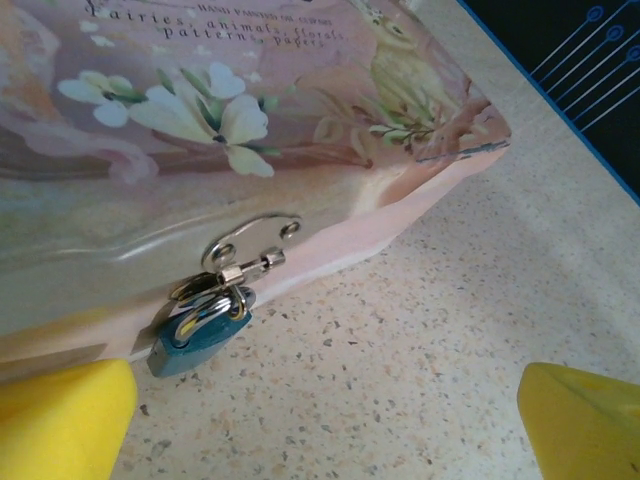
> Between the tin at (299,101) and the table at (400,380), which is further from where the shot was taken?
The table.
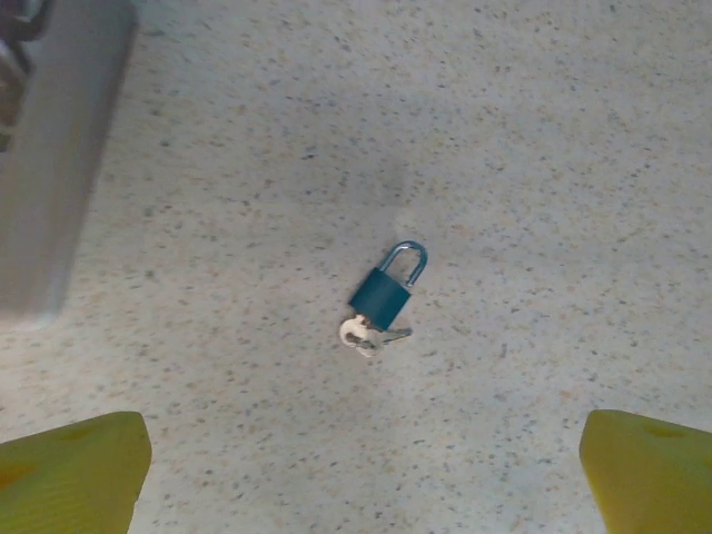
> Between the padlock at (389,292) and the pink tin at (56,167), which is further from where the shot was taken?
The padlock.
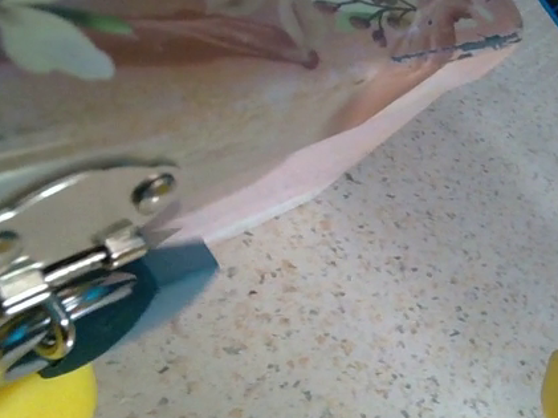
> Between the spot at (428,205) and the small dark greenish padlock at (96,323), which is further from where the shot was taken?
The spot at (428,205).
